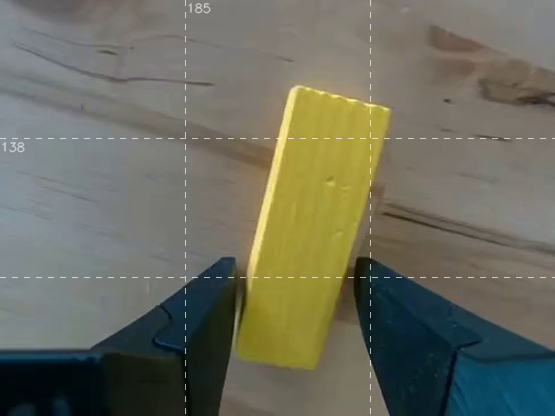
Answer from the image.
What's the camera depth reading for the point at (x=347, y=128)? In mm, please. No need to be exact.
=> 91 mm
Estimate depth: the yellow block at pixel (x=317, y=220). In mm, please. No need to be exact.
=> 96 mm
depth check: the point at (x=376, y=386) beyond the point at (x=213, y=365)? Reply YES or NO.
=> YES
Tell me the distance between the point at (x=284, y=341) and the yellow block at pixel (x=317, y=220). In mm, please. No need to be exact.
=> 35 mm
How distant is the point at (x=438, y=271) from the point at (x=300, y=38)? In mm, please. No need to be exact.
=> 79 mm
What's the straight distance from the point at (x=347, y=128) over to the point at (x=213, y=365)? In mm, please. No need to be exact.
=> 62 mm
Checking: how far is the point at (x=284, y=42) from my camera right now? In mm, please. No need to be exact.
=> 96 mm
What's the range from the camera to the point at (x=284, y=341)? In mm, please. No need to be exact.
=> 102 mm
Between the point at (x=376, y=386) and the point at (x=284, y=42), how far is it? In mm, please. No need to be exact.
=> 108 mm
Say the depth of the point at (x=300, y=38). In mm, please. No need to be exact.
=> 96 mm
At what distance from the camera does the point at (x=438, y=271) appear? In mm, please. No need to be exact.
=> 115 mm
